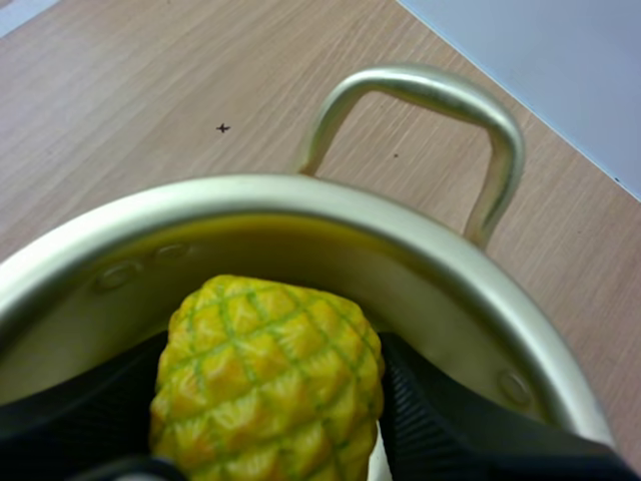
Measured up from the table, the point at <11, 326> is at 0.071 metres.
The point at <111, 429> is 0.066 metres above the table.
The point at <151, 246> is 0.067 metres above the table.
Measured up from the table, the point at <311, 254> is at 0.060 metres.
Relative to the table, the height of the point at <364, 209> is 0.076 metres.
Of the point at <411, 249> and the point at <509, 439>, the point at <509, 439> is higher.
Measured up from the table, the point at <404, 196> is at 0.000 metres.
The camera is 0.161 metres above the table.
